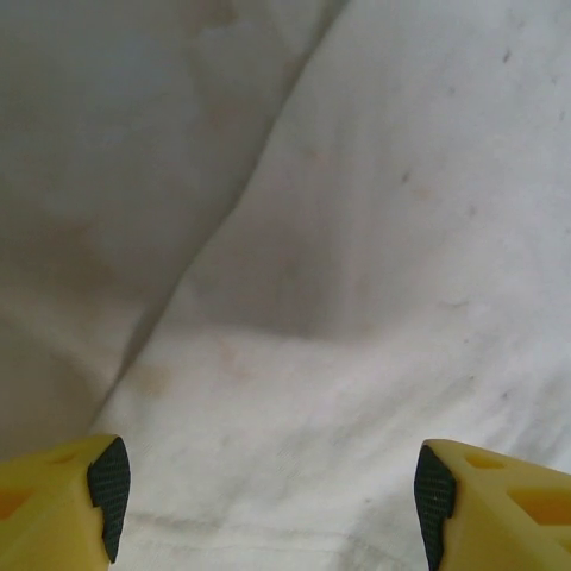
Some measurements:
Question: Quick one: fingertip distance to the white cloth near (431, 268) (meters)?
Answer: Approximately 0.063 m.

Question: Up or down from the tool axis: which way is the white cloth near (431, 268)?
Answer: Up.

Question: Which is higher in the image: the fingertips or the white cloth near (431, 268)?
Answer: The white cloth near (431, 268).

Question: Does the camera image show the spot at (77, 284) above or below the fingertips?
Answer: Above.

